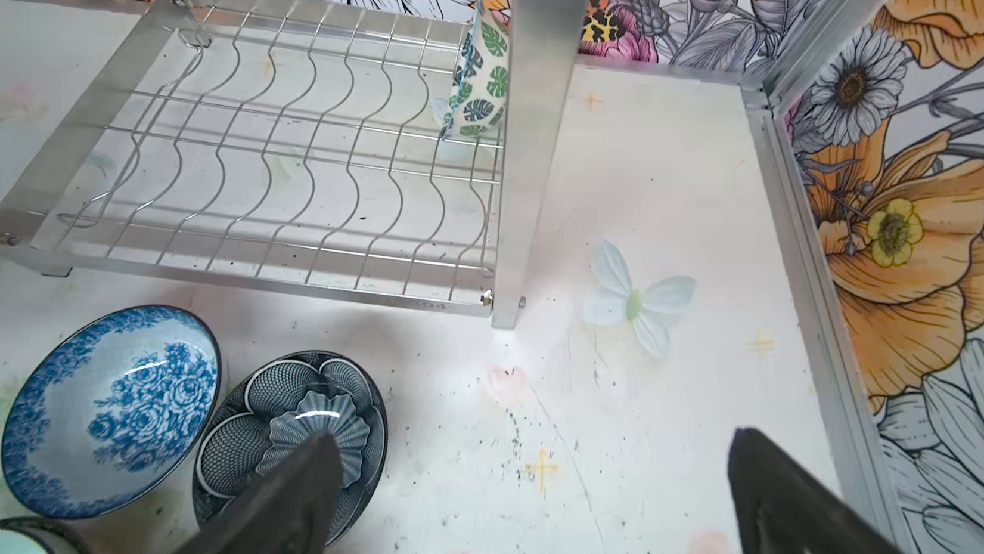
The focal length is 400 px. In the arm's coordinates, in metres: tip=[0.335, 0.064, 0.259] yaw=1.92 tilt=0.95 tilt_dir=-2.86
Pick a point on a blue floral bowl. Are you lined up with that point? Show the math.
Blue floral bowl: pixel (111, 412)
Spot straight below the gripper: (501, 447)
Error right in the picture ≈ -0.286 m
Error up in the picture ≈ 0.024 m
Picture right, in the arm's axes = (cos(yaw), sin(yaw)) = (cos(1.92), sin(1.92)) = (-0.342, 0.940)
Picture up, in the arm's axes = (-sin(yaw), cos(yaw)) = (-0.940, -0.342)
Move = error right × picture right + error up × picture up = -0.286 × (-0.342, 0.940) + 0.024 × (-0.940, -0.342) = (0.075, -0.277) m
New position = tip + move = (0.335, 0.064) + (0.075, -0.277) = (0.410, -0.213) m
Length of the move = √(0.075² + (-0.277)²) = 0.287 m
Lined up (within 0.02 m)? 0.287 ≥ 0.02, so no
